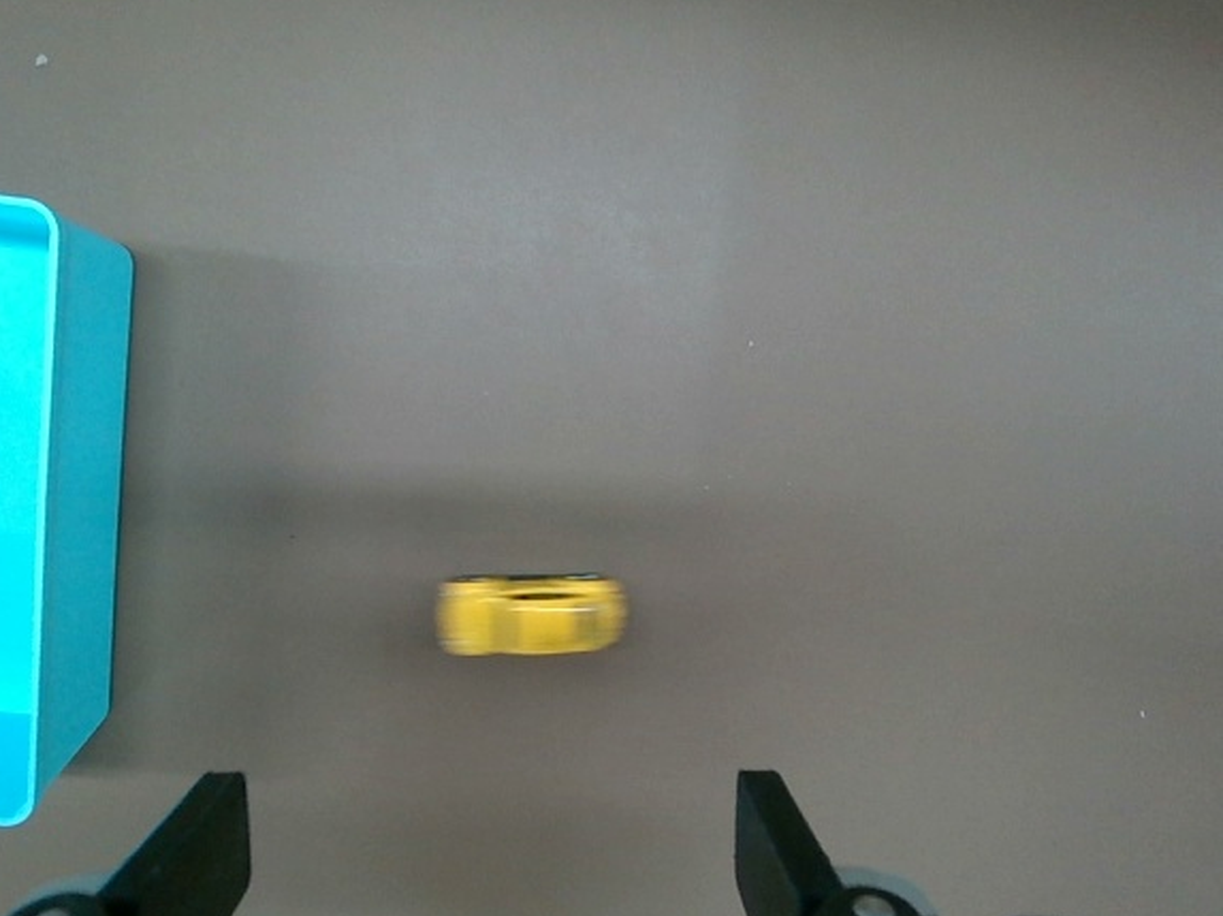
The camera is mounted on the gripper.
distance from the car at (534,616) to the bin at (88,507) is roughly 0.255 m
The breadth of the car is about 0.048 m.
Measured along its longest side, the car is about 0.120 m.
